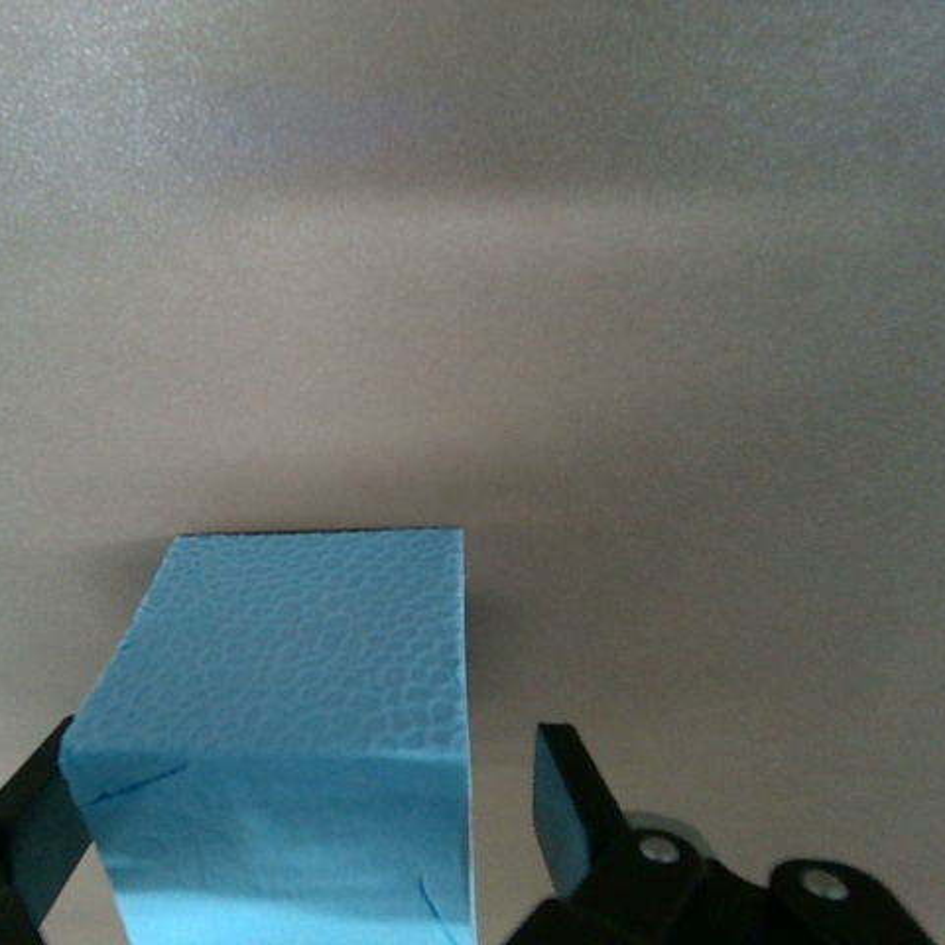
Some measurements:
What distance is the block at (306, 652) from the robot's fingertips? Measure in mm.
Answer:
59mm
